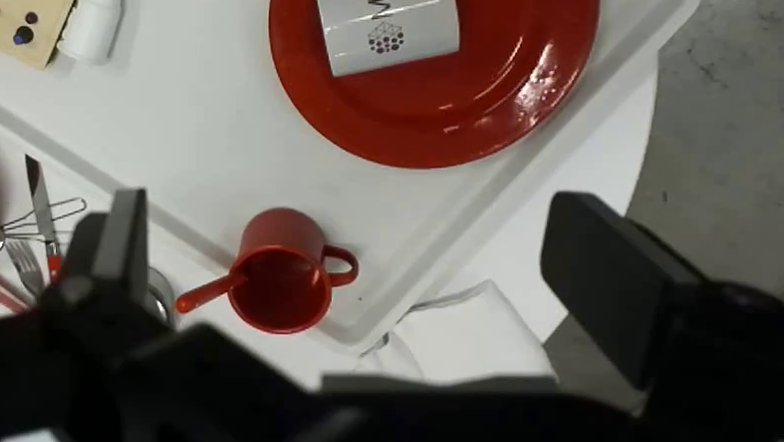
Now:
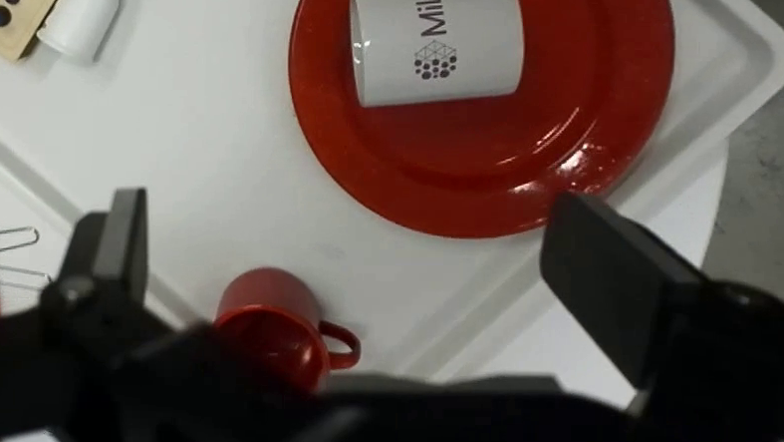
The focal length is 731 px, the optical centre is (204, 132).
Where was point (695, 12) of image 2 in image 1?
out of view
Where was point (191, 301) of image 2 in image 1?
[219, 241]
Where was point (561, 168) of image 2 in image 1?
[512, 100]
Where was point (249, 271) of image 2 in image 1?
[261, 213]
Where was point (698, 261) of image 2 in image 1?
[640, 161]
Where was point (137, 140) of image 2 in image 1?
[155, 119]
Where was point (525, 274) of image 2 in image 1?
[491, 191]
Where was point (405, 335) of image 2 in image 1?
[399, 249]
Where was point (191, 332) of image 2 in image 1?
on the gripper
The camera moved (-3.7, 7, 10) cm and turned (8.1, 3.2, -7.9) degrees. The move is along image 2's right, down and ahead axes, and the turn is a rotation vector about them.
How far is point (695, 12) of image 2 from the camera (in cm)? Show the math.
In image 1: out of view, so can't triangulate
Estimated depth ≈ 50.4 cm
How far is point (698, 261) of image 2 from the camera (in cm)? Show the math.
In image 1: (640, 161)
Lens distortion: small
Corrected for the turn = (640, 161) rotated by (-8.1, -3.2, 7.9) degrees = (580, 320)
Parallax in x = 580 − 698 = -118 px
Pixels from centre = 580 − 204 = 376 px
Depth = (focal length × move right − pixels from centre × move ahead) / parallax = (731 × (-3.7) − 376 × 10) / (-118) = (-2704.7 − 3760) / (-118) = -6464.7 / (-118) = 54.8 cm
